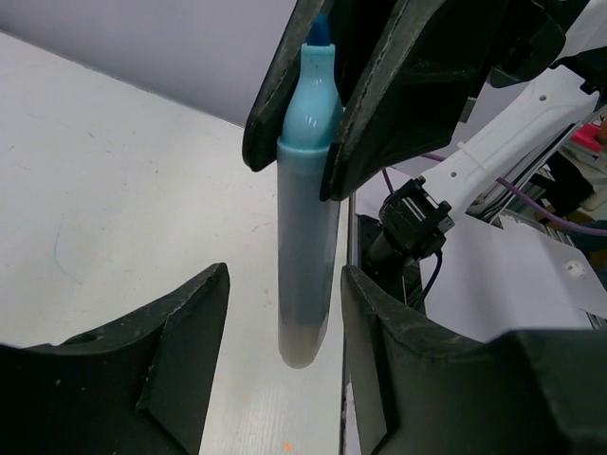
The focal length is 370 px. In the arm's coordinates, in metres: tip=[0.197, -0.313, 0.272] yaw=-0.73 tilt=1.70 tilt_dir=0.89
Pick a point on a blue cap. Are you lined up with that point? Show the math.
Blue cap: at (319, 37)
Going straight down, the gripper lands at: (282, 272)
Gap right in the image: about -0.021 m (measured in the arm's xy plane; from this camera angle, the point appears right of the landing spot)
Gap up in the image: about -0.008 m (measured in the arm's xy plane; from this camera angle, the point appears above the landing spot)
Image right, in the arm's axes = (cos(yaw), sin(yaw)) = (cos(-0.73), sin(-0.73)) = (0.745, -0.667)
Image up, in the arm's axes = (-sin(yaw), cos(yaw)) = (0.667, 0.745)
Move = gap right * image right + gap up * image up = -0.021 * (0.745, -0.667) + (-0.008) * (0.667, 0.745) = (-0.021, 0.008) m
New position = tip + move = (0.197, -0.313) + (-0.021, 0.008) = (0.176, -0.305) m
Length of the move = sqrt((-0.021)^2 + 0.008^2) = 0.022 m
Lined up (within 0.02 m)? 0.022 >= 0.02, so no
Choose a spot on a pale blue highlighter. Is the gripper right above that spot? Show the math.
Pale blue highlighter: at (308, 220)
Going straight down, the gripper lands at: (282, 272)
Gap right in the image: about -0.010 m (measured in the arm's xy plane; from this camera angle, the point appears right of the landing spot)
Gap up in the image: about -0.029 m (measured in the arm's xy plane; from this camera angle, the point appears above the landing spot)
Image right, in the arm's axes = (cos(yaw), sin(yaw)) = (cos(-0.73), sin(-0.73)) = (0.745, -0.667)
Image up, in the arm's axes = (-sin(yaw), cos(yaw)) = (0.667, 0.745)
Move = gap right * image right + gap up * image up = -0.010 * (0.745, -0.667) + (-0.029) * (0.667, 0.745) = (-0.027, -0.015) m
New position = tip + move = (0.197, -0.313) + (-0.027, -0.015) = (0.170, -0.328) m
Length of the move = sqrt((-0.027)^2 + (-0.015)^2) = 0.031 m
Lined up (within 0.02 m)? 0.031 >= 0.02, so no
